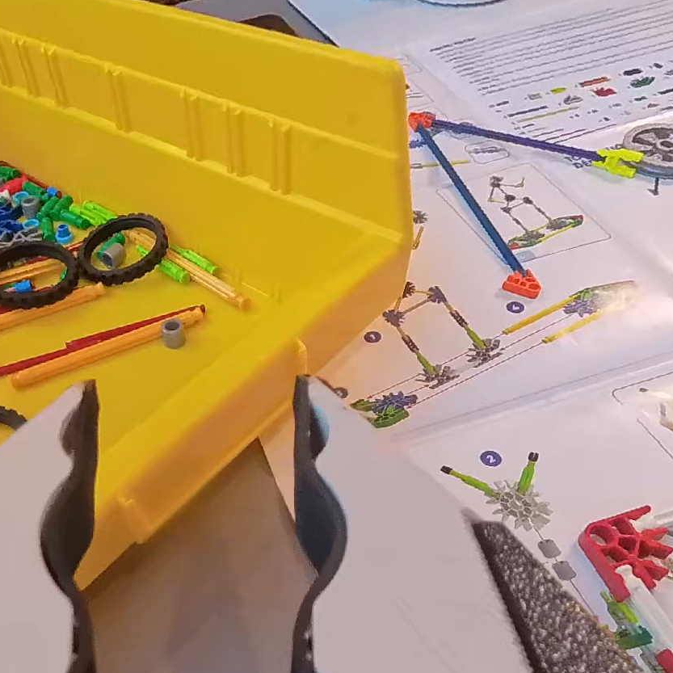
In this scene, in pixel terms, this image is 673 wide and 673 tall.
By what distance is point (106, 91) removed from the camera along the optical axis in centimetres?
30.3

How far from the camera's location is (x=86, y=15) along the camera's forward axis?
0.29m

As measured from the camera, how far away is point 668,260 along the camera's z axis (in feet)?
1.05

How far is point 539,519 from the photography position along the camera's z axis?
0.725 ft

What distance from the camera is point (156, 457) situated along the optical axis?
0.17m

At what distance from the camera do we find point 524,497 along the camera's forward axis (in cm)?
22.7

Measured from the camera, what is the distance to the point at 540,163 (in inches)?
14.86

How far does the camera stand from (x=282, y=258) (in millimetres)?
283

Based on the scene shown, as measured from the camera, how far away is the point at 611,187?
14.18 inches
